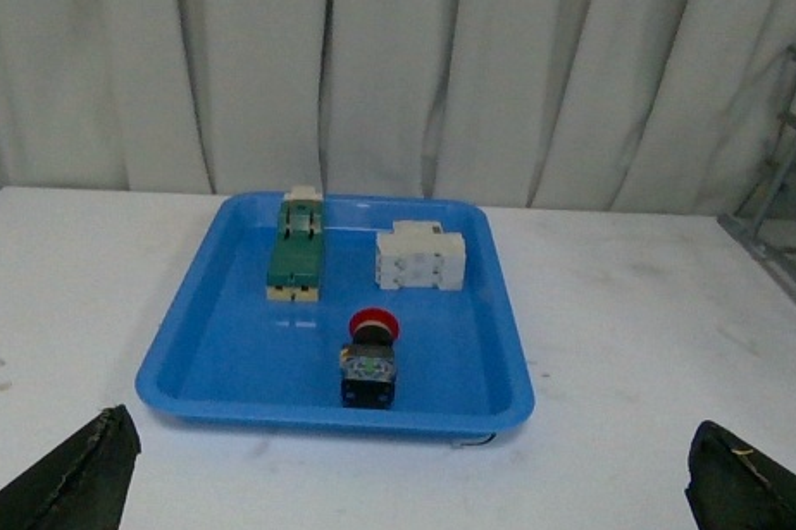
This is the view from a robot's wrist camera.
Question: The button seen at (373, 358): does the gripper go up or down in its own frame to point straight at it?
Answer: down

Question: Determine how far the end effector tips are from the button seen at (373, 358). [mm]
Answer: 381

